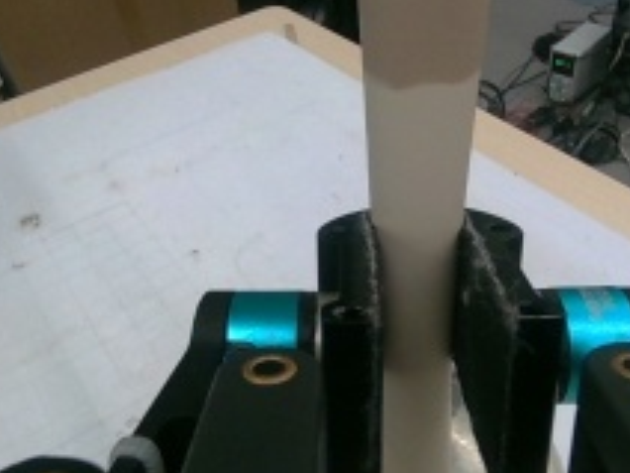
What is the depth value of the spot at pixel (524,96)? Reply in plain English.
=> The camera is separated from the spot at pixel (524,96) by 1.820 metres.
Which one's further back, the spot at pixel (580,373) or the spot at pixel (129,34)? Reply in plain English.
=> Between the spot at pixel (580,373) and the spot at pixel (129,34), the one lying at greater depth is the spot at pixel (129,34).
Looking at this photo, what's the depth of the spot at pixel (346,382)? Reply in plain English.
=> From the lens, the spot at pixel (346,382) is about 0.076 metres away.
